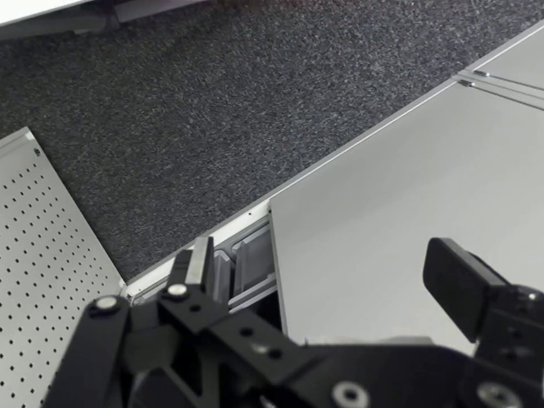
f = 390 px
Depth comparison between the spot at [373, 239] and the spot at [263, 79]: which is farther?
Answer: spot at [263, 79]
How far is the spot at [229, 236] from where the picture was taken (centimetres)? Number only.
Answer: 132.7
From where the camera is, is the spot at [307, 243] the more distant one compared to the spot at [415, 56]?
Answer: No
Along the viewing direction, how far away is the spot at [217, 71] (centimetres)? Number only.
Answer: 111.9
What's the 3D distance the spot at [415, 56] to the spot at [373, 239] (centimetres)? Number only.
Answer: 63.5
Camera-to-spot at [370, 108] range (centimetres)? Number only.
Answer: 119.6
